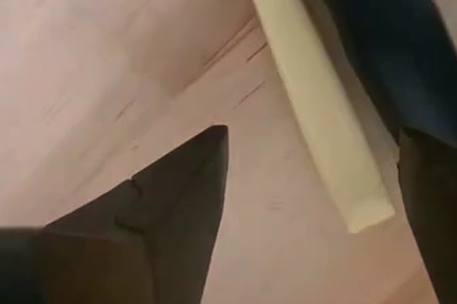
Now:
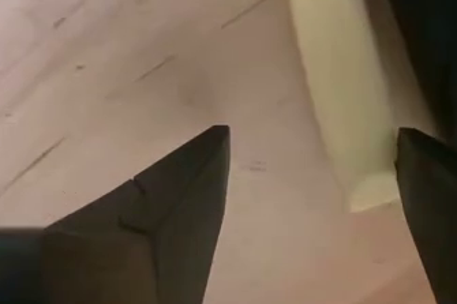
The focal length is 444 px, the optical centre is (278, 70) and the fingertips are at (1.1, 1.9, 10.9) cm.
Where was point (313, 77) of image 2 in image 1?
[305, 126]
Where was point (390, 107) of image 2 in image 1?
[368, 155]
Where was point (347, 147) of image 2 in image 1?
[341, 181]
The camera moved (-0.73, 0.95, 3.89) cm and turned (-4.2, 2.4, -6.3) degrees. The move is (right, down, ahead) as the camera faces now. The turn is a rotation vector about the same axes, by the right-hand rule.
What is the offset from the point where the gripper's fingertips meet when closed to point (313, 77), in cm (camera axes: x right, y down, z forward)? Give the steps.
In image 1: (305, 126)
Lens distortion: small
Without the rotation = (305, 126) rotated by (4.2, -2.4, 6.3) degrees = (282, 95)
Shift in x = 282 - 313 = -31 px
Pixels from centre = 282 - 278 = 4 px
Depth = (focal length * move right - pixels from centre * move ahead) / shift = (444 * (-0.73) - 4 * 3.89) / (-31) = (-324.12 - 15.56) / (-31) = -339.68 / (-31) = 11.0 cm
Right of the camera = (x - centre x) * depth / focal length = (313 - 278) * 11.0 / 444 = 0.9 cm
Down from the camera = (y - centre y) * depth / focal length = (77 - 70) * 11.0 / 444 = 0.2 cm
From the fingertips = (right, down, depth) - fingertips = (0.9, 0.2, 11.0) - (1.1, 1.9, 10.9) = (-0.2, -1.7, 0.1) cm
Between the fingers? maybe
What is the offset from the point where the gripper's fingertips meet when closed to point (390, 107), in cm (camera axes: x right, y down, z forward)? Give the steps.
In image 1: (368, 155)
Lens distortion: small
Without the rotation = (368, 155) rotated by (4.2, -2.4, 6.3) degrees = (340, 129)
Shift in x = 340 - 390 = -50 px
Pixels from centre = 340 - 278 = 62 px
Depth = (focal length * move right - pixels from centre * move ahead) / shift = (444 * (-0.73) - 62 * 3.89) / (-50) = (-324.12 - 241.18) / (-50) = -565.3 / (-50) = 11.3 cm
Right of the camera = (x - centre x) * depth / focal length = (390 - 278) * 11.3 / 444 = 2.9 cm
Down from the camera = (y - centre y) * depth / focal length = (107 - 70) * 11.3 / 444 = 0.9 cm
From the fingertips = (right, down, depth) - fingertips = (2.9, 0.9, 11.3) - (1.1, 1.9, 10.9) = (1.8, -1.0, 0.4) cm
Between the fingers? maybe
